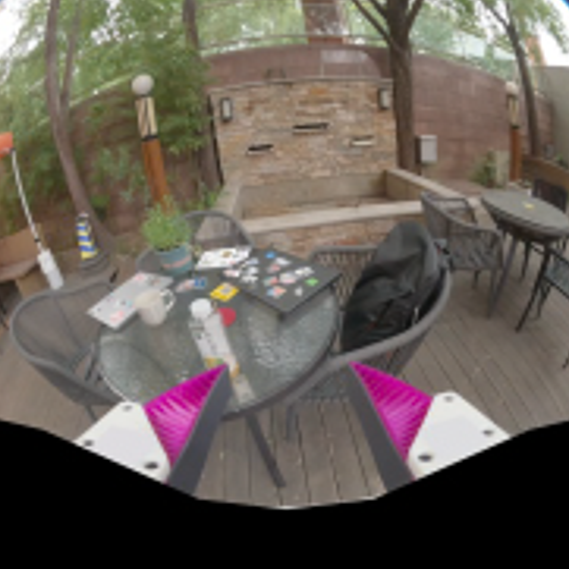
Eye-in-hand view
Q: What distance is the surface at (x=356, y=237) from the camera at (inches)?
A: 88.0 in
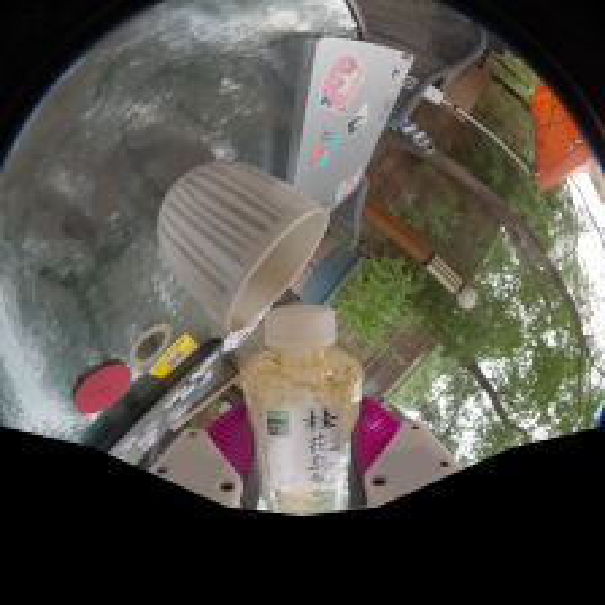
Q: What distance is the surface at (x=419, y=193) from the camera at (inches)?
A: 110.1 in
